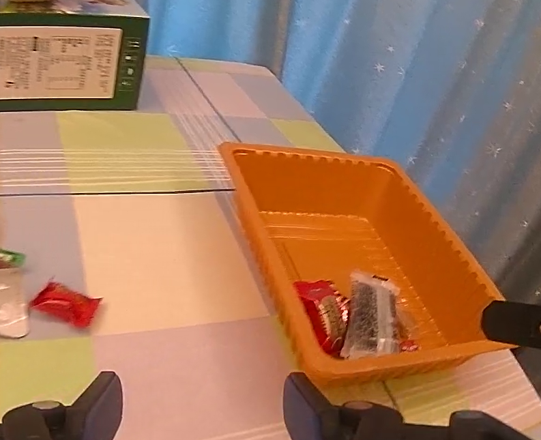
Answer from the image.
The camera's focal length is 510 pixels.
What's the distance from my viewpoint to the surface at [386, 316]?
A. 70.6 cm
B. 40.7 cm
B. 40.7 cm
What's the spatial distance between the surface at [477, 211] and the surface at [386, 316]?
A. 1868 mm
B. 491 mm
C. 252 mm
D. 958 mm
D. 958 mm
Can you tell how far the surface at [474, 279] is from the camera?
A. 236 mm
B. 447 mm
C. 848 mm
B. 447 mm
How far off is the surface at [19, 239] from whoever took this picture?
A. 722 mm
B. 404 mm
B. 404 mm
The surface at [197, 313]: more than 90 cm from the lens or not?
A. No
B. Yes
A. No
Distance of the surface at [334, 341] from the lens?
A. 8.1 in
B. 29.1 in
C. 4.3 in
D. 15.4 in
D. 15.4 in
